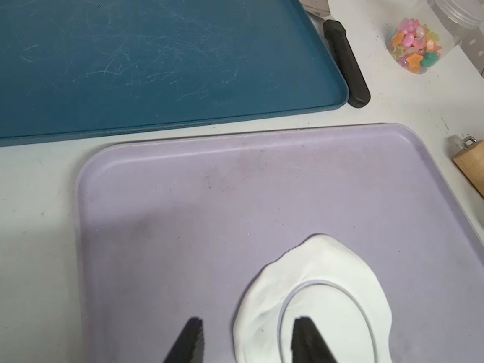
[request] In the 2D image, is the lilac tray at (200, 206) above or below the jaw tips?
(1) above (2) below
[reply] 1
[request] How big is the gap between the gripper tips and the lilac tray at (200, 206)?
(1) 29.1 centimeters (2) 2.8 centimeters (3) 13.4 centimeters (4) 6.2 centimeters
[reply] 3
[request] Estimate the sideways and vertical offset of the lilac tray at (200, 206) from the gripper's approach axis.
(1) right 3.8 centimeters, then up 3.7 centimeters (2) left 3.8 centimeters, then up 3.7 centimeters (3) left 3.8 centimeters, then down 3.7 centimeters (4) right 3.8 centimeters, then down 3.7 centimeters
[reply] 3
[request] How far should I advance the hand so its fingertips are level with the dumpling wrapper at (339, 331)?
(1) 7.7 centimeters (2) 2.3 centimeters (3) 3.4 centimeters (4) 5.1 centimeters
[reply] 1
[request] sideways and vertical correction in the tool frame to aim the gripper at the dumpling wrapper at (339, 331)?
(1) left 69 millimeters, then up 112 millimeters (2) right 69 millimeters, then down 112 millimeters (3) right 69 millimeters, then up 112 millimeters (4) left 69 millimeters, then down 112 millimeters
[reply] 2
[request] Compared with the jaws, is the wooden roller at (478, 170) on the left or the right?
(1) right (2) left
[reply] 1
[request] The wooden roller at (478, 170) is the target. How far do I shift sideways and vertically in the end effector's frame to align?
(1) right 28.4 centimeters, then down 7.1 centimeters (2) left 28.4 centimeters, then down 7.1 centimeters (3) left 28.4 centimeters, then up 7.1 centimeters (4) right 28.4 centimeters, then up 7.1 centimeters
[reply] 1
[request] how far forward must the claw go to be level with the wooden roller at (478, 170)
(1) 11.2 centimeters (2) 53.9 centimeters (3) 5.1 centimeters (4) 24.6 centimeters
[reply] 4
